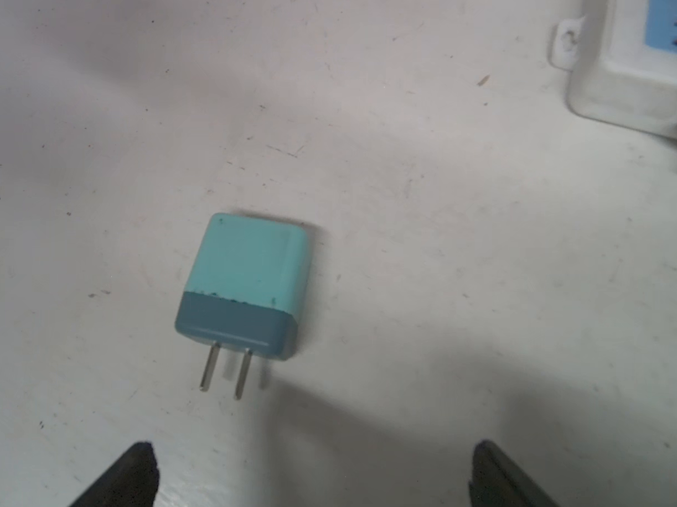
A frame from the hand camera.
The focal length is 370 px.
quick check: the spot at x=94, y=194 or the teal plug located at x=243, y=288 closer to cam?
The teal plug located at x=243, y=288
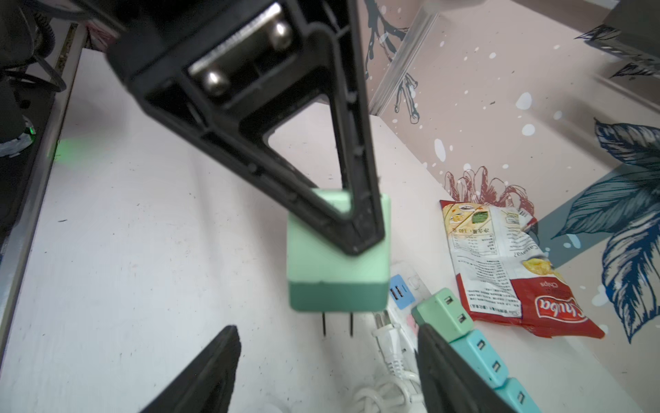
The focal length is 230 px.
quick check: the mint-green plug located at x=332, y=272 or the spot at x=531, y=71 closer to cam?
The mint-green plug located at x=332, y=272
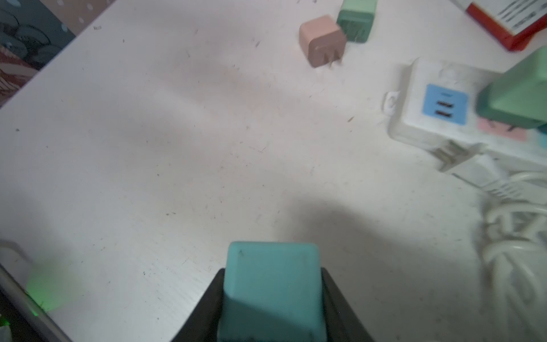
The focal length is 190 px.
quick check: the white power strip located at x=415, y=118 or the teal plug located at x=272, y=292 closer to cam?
The teal plug
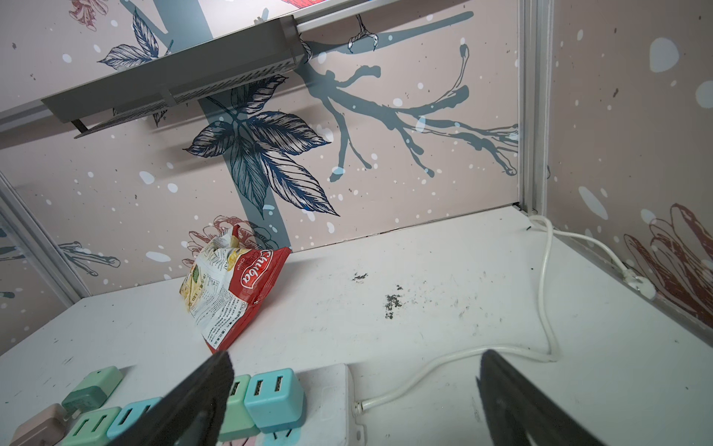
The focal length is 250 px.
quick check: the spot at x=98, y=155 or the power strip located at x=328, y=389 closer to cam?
The power strip located at x=328, y=389
